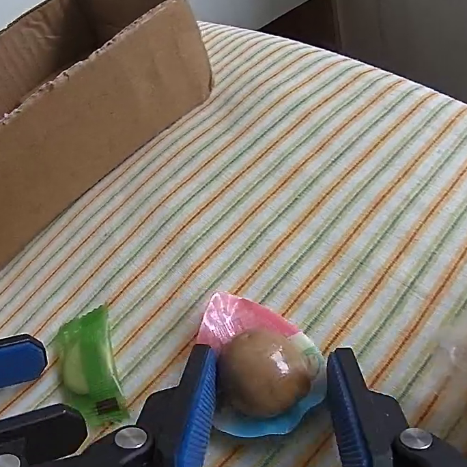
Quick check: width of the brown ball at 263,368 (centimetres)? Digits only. 2.5
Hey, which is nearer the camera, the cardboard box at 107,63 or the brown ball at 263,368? brown ball
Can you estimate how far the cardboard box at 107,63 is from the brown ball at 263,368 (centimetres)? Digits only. 13.8
